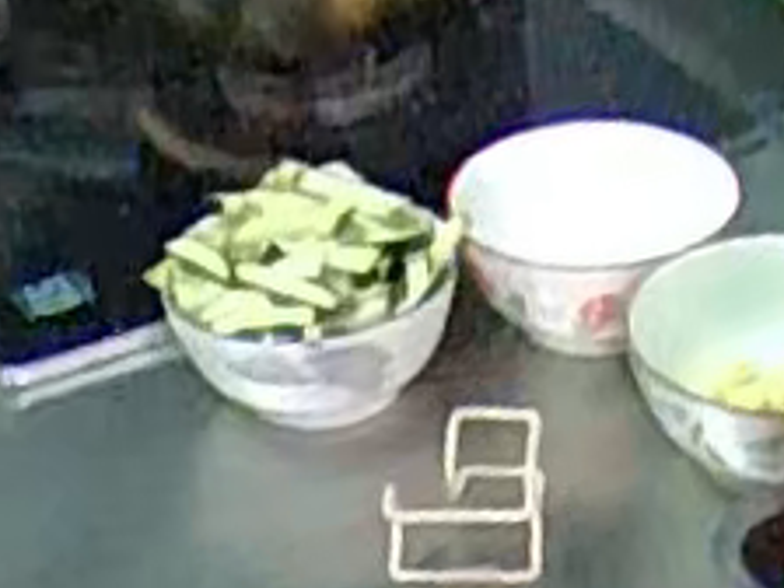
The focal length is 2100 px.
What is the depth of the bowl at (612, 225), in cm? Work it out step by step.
Endpoints: (447, 203), (741, 203)
Physical span ≈ 14.0 cm
Span in pixels = 741 − 447 = 294 px
Depth = focal length × physical span ÷ span in pixels = 2100 × 14.0 ÷ 294 = 100.0 cm
